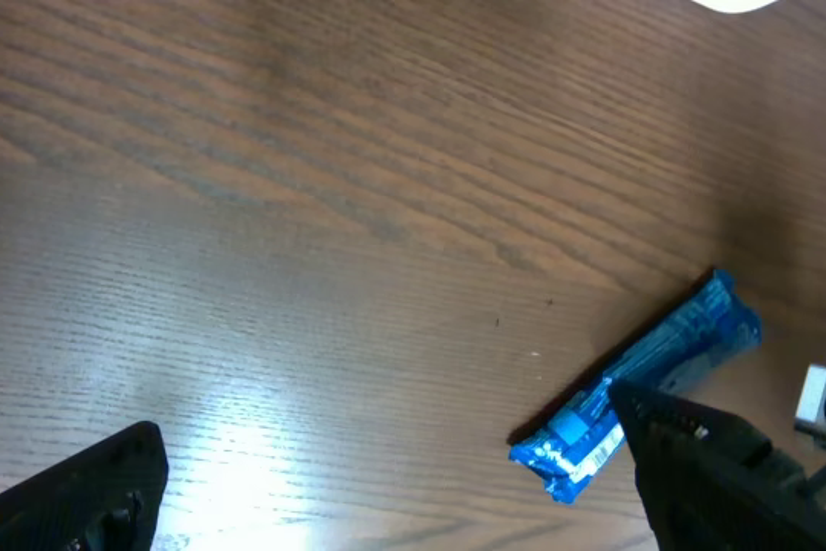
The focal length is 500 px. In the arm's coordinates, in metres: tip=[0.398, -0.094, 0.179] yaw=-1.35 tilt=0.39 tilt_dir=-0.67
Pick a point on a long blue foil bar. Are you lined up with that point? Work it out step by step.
Long blue foil bar: at (708, 329)
Where the gripper would land: (290, 268)
Offset right in the image: about 0.280 m
Offset up in the image: about -0.054 m
Image right, in the arm's axes = (cos(yaw), sin(yaw)) = (cos(-1.35), sin(-1.35)) = (0.219, -0.976)
Image up, in the arm's axes = (-sin(yaw), cos(yaw)) = (0.976, 0.219)
Move = offset right * image right + offset up * image up = 0.280 * (0.219, -0.976) + (-0.054) * (0.976, 0.219) = (0.009, -0.285) m
New position = tip + move = (0.398, -0.094) + (0.009, -0.285) = (0.407, -0.379) m
Distance to move = sqrt(0.009^2 + (-0.285)^2) = 0.285 m
Lined up (within 0.02 m)? 0.285 >= 0.02, so no
